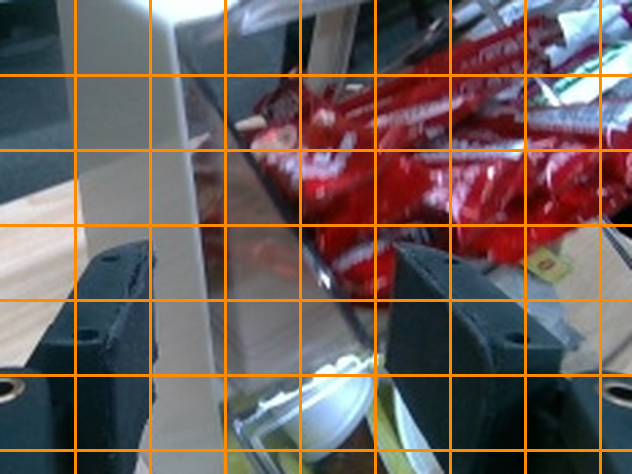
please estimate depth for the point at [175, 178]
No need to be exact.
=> 6 inches.
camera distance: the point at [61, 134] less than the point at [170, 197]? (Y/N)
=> N.
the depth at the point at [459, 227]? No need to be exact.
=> 6 inches.
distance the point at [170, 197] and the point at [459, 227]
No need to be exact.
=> 3 inches.
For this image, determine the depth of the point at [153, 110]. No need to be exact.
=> 6 inches.
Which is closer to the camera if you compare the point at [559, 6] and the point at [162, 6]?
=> The point at [162, 6].
